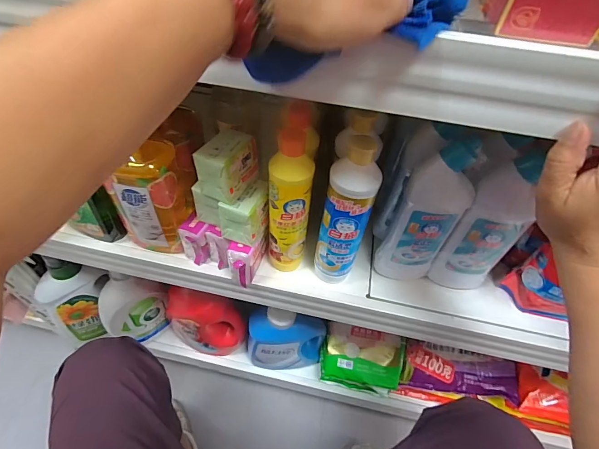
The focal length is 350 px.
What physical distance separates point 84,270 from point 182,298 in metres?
0.221

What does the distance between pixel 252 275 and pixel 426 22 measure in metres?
0.386

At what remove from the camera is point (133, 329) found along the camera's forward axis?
0.785 meters

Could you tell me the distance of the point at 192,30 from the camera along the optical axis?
154 millimetres

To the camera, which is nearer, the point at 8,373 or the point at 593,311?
the point at 593,311

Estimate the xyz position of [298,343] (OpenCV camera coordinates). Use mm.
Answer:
(-3, 259, 778)

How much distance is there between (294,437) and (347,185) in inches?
30.90

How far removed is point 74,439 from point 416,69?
2.017 feet

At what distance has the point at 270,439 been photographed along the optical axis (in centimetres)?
91.2

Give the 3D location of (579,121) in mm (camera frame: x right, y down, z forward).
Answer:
(193, -72, 249)

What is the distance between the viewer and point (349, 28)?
0.189 m

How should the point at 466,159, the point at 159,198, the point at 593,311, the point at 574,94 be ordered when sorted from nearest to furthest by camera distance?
the point at 574,94 → the point at 593,311 → the point at 466,159 → the point at 159,198

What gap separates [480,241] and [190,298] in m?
0.530

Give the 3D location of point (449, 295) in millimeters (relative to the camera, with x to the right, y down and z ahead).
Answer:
(229, 108, 551)

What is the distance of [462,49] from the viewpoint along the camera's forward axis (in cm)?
23.8

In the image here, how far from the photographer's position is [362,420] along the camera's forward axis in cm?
90.2

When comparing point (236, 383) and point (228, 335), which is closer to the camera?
point (228, 335)

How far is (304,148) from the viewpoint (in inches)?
15.36

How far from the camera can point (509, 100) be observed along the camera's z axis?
25.9 centimetres

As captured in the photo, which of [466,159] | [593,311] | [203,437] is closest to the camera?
[593,311]

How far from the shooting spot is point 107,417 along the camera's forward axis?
1.639 ft

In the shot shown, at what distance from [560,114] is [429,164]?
153 mm

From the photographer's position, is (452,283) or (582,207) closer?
(582,207)
